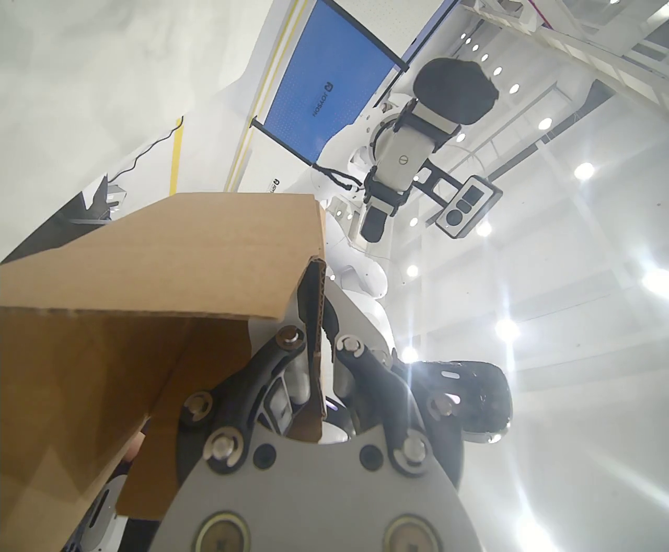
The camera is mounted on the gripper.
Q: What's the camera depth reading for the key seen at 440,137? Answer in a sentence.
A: I can't spot any key.
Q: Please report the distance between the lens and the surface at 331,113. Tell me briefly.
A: Estimated at 2.78 metres.
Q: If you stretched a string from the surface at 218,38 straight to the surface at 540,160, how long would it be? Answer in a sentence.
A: It comes to 6.30 metres.
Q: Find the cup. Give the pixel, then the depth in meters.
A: I don't see any cup in this image.
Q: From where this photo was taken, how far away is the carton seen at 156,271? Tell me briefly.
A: About 0.07 metres from the camera.
